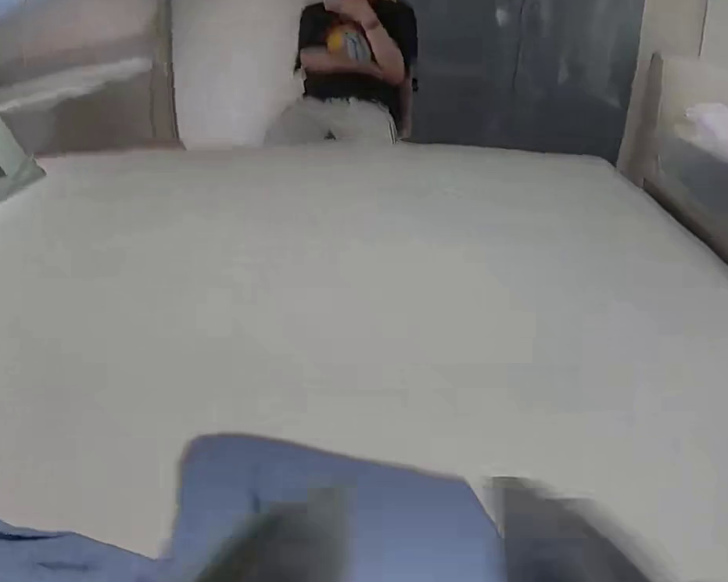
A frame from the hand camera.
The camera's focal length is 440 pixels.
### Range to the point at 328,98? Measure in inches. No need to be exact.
roughly 55 inches

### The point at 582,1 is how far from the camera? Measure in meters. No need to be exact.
roughly 1.95 meters

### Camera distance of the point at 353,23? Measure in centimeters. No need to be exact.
roughly 137 centimeters

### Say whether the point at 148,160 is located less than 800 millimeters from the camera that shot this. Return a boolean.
false

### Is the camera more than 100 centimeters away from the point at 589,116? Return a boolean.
true

